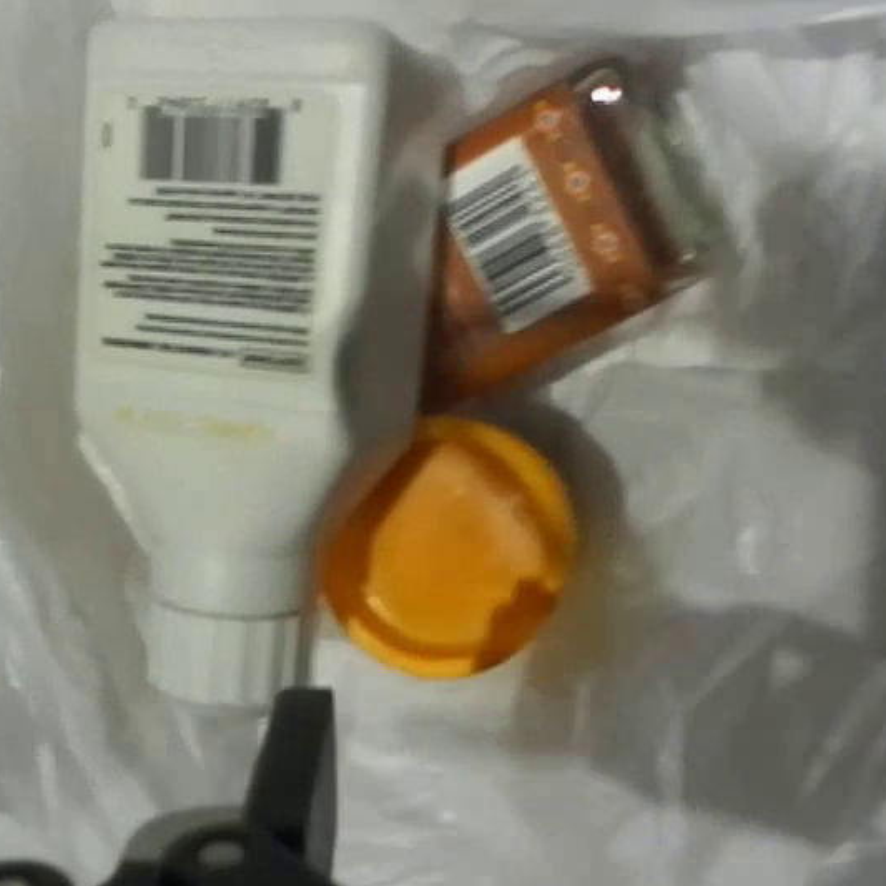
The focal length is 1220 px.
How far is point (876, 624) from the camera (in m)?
0.275
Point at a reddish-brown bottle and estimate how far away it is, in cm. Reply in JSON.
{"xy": [539, 250], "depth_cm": 22.5}
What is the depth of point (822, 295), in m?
0.249
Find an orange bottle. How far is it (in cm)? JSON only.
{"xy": [449, 542], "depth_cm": 26.1}
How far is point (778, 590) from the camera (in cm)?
27.8
